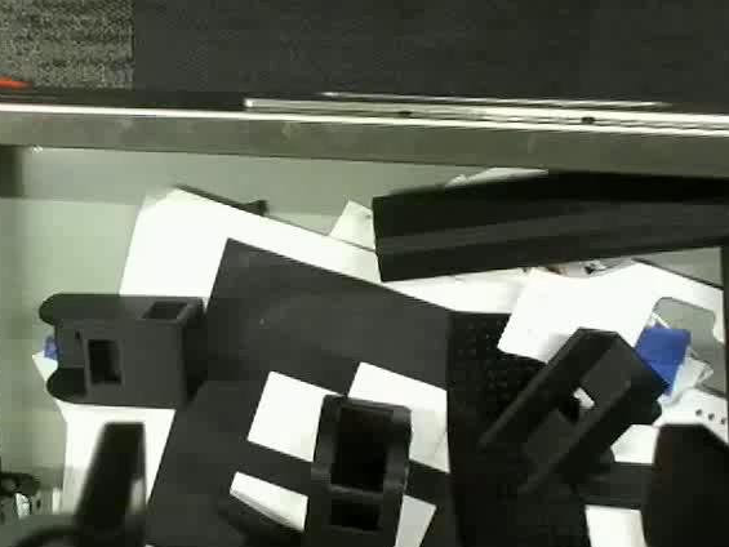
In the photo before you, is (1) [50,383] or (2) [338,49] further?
(2) [338,49]

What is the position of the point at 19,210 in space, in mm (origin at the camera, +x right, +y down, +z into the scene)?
(-178, -33, 473)

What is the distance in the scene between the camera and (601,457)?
475mm

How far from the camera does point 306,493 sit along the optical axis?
502 millimetres

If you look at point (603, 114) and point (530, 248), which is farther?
point (530, 248)

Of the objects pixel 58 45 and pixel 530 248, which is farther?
pixel 58 45

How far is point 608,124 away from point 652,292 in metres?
0.097

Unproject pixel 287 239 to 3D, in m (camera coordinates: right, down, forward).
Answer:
(-0.039, -0.017, 0.465)

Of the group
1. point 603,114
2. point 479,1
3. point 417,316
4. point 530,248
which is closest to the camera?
point 603,114

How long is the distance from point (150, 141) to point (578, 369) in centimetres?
21.6

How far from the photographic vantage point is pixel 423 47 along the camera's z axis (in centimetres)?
113.1

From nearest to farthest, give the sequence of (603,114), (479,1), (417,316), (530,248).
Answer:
(603,114) → (530,248) → (417,316) → (479,1)

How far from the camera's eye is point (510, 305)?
0.471m

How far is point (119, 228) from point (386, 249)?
0.461 feet

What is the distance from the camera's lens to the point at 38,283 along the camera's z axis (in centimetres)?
48.4

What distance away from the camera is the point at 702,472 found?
6.00 inches

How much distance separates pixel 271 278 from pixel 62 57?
0.813 m

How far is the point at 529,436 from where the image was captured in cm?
46.3

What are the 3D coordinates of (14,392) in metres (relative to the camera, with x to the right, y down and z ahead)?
(-0.193, 0.066, 0.501)

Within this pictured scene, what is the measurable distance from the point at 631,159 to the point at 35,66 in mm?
963

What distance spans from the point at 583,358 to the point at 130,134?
22.3cm

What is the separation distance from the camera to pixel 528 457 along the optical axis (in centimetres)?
46.5

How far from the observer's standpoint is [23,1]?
1.145 m
